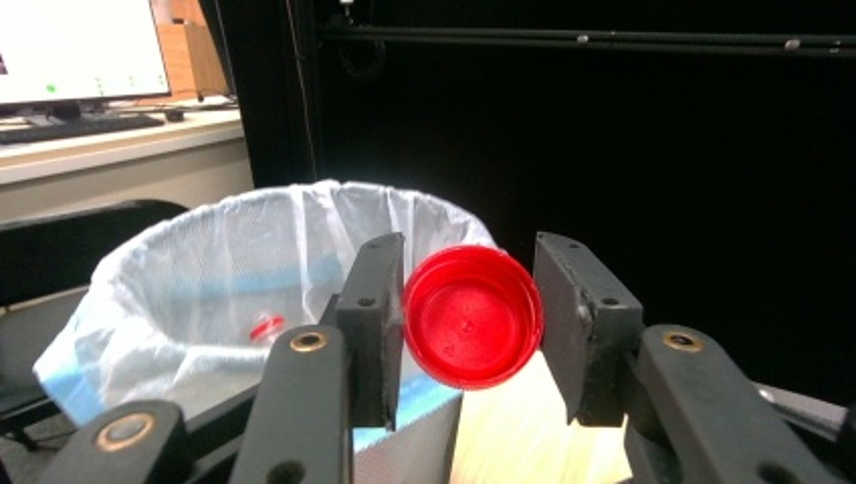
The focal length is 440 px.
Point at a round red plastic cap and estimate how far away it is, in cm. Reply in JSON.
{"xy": [469, 315], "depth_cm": 9.7}
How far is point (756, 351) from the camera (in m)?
1.176
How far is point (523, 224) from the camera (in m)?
1.400
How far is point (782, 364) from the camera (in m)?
1.155
